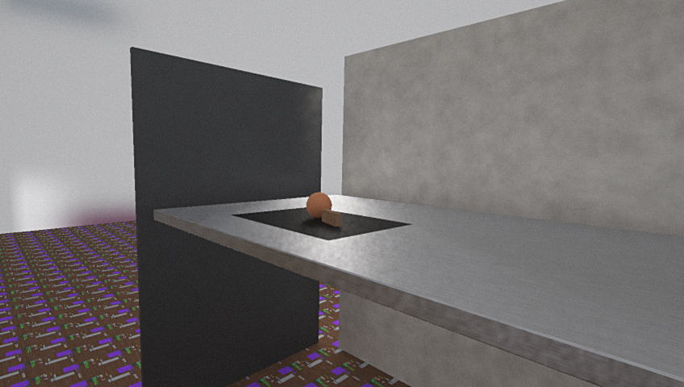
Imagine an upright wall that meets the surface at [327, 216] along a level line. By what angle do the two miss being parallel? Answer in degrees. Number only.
0

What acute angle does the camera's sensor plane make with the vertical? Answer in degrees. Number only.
6

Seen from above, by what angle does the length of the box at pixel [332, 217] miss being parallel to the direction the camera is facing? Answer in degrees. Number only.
27

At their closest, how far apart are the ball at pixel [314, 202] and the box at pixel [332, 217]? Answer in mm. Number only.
13

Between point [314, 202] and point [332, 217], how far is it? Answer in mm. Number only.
87

